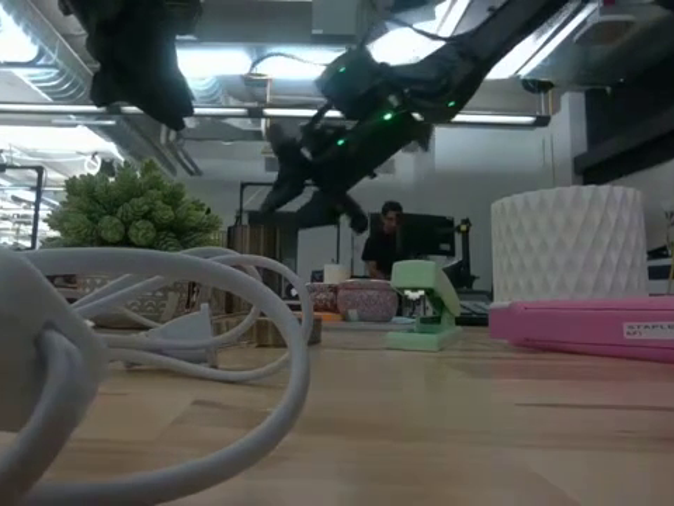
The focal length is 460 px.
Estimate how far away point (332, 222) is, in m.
0.581
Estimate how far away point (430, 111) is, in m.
0.513
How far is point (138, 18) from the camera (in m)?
0.362
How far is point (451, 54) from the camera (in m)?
0.486
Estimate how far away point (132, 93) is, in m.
0.415
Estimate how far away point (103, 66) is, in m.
0.419
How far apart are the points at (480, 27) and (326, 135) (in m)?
0.199
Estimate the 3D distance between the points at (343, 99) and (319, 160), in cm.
7.8
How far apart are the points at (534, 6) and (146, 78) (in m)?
0.393
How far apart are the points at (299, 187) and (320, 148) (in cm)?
6.9
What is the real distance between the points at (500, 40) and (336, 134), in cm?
19.7
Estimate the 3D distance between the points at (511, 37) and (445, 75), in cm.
7.7
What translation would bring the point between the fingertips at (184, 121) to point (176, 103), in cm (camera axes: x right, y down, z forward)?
-0.2, -1.0, -2.1
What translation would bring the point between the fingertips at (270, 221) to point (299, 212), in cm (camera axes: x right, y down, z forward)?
3.8, -1.2, 0.7
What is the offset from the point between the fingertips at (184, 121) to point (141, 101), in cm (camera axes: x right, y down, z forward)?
-4.0, -1.8, 0.1
